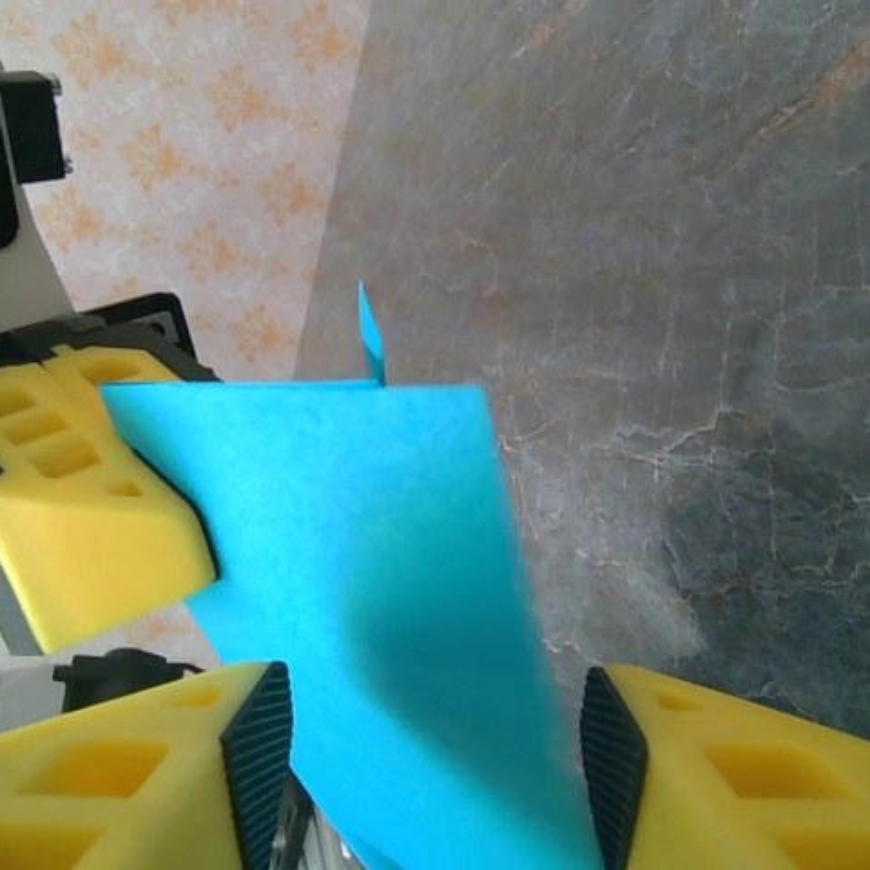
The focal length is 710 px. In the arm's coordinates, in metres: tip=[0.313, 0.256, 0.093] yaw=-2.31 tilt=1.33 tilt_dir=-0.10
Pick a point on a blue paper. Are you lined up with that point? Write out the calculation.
Blue paper: at (357, 508)
Going straight down, the gripper lands at: (437, 695)
Gap right in the image ~ 0.017 m (measured in the arm's xy plane; from this camera angle, the point appears left of the landing spot)
Gap up in the image ~ 0.018 m
Image right, in the arm's axes = (cos(yaw), sin(yaw)) = (cos(-2.31), sin(-2.31)) = (-0.674, -0.739)
Image up, in the arm's axes = (-sin(yaw), cos(yaw)) = (0.739, -0.674)
Move = gap right * image right + gap up * image up = 0.017 * (-0.674, -0.739) + 0.018 * (0.739, -0.674) = (0.002, -0.025) m
Target = tip + move = (0.313, 0.256) + (0.002, -0.025) = (0.315, 0.231) m
Distance to move = sqrt(0.002**2 + (-0.025)**2) = 0.025 m
Lined up (within 0.02 m)? 0.025 >= 0.02, so no
